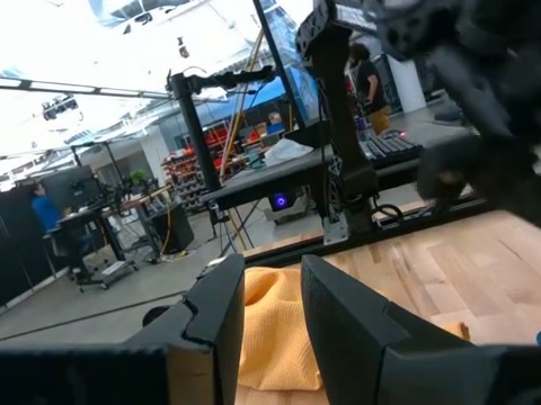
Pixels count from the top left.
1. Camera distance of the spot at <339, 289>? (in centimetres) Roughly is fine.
Its depth is about 8 centimetres.
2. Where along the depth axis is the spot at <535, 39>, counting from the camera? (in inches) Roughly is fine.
11 inches.
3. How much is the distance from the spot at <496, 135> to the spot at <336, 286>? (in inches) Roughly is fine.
Around 11 inches.
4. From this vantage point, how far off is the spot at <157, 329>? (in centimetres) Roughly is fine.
The camera is 6 centimetres from the spot at <157, 329>.
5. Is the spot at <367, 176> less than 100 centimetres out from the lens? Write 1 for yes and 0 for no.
1
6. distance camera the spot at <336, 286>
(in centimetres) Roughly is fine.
About 8 centimetres from the camera.
